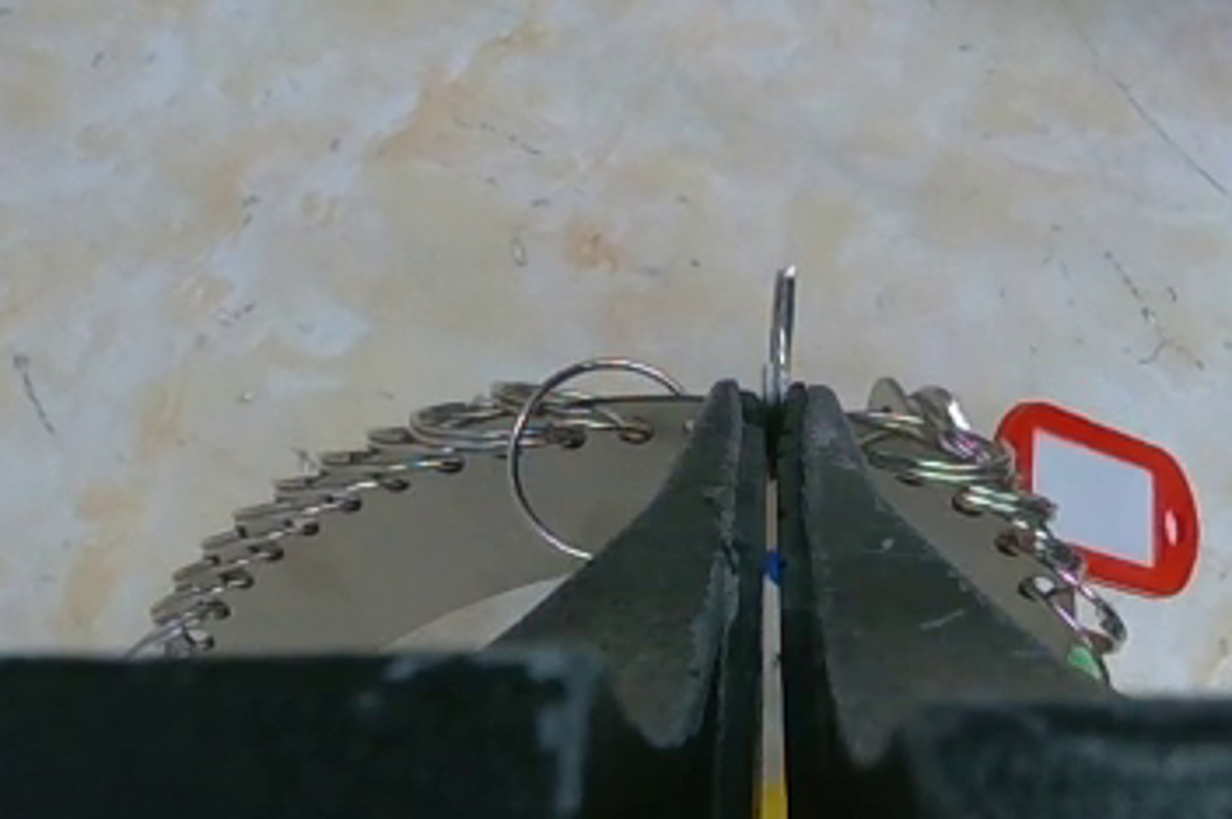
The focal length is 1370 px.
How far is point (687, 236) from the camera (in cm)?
28.9
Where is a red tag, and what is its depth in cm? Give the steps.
Position in the image: (1121, 491)
Edge pixels: (1039, 402), (1188, 584)
Span in pixels = sqrt((1188 - 1039)^2 + (584 - 402)^2) = 235 px
True span: about 4.4 cm
Distance from the camera = focal length * true span / span in pixels = 1370 * 4.4 / 235 = 25.7 cm
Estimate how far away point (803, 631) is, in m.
0.086
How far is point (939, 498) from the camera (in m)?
0.185
